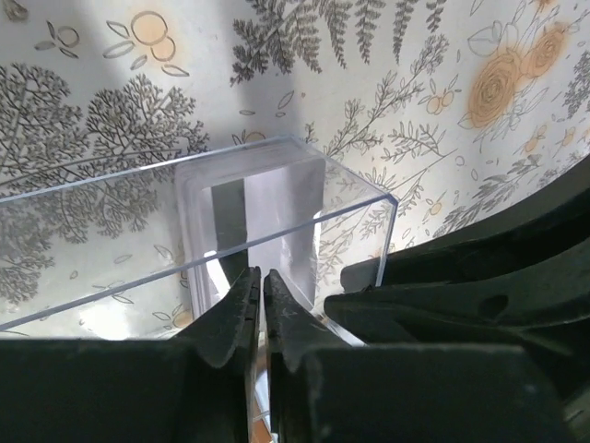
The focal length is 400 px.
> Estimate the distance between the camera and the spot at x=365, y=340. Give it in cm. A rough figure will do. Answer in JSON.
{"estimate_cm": 15}
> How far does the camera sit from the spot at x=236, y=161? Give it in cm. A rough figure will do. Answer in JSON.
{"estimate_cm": 16}
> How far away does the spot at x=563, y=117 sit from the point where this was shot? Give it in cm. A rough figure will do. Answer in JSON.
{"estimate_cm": 29}
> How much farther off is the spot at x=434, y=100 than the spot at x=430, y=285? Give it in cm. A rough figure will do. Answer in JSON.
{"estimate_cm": 8}
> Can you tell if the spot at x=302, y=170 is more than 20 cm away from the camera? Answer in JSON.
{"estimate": false}
